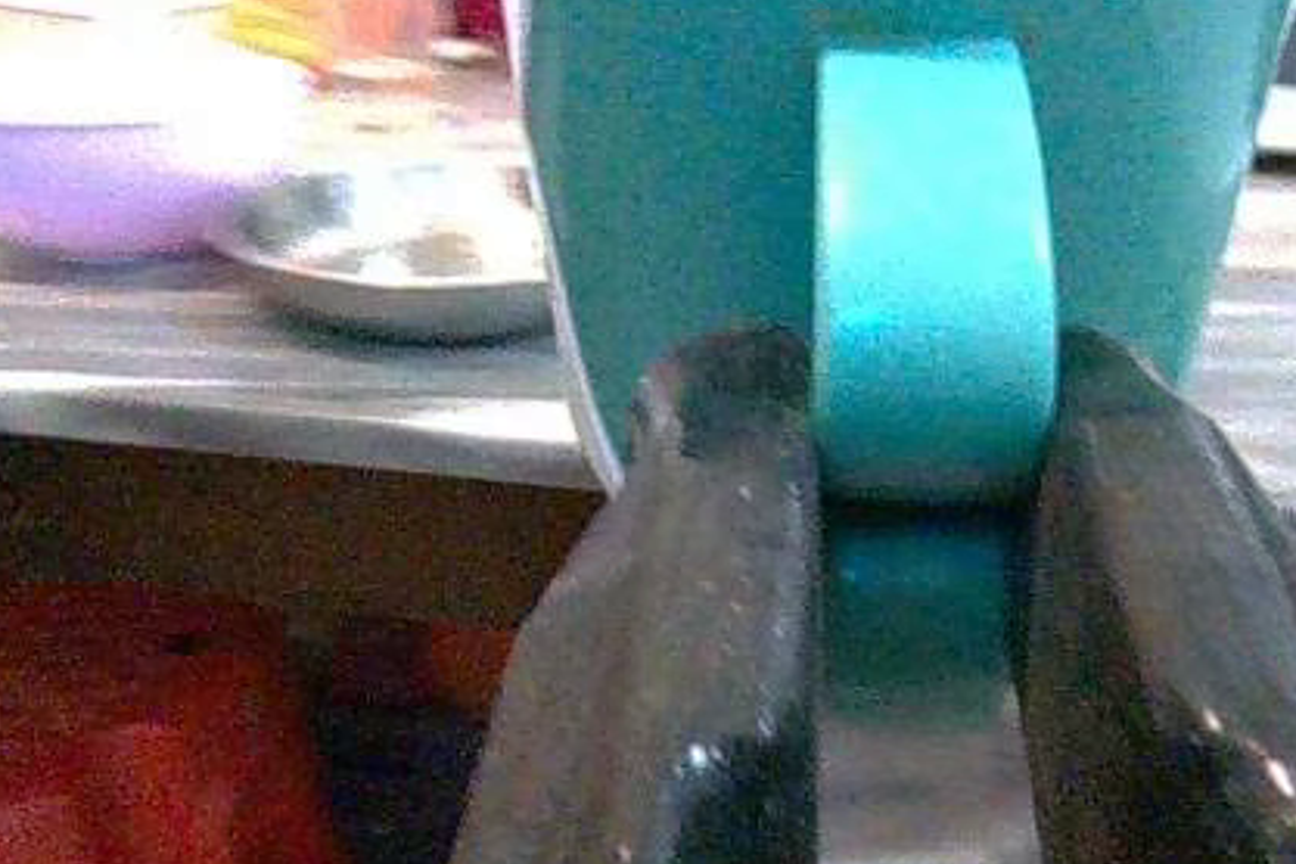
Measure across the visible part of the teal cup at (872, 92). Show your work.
True span ≈ 6.4 cm
Edge pixels: (516, 69), (1254, 118)
Span in pixels = √((1254 − 516)² + (118 − 69)²) = 740 px
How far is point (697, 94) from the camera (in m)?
0.09
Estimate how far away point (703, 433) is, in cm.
7.7
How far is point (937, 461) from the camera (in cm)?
8.0
